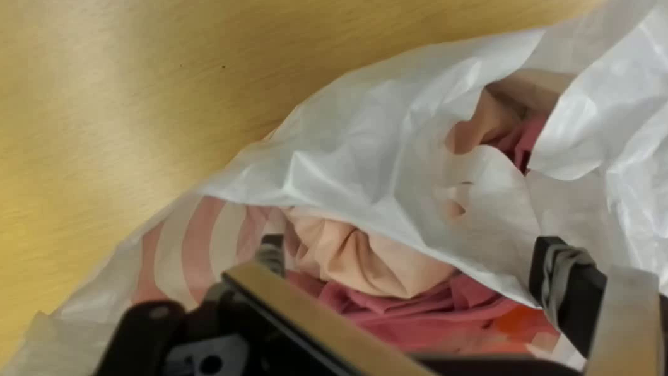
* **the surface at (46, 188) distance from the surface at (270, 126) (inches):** 9.0
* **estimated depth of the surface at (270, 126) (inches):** 14.5
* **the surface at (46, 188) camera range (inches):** 16.7
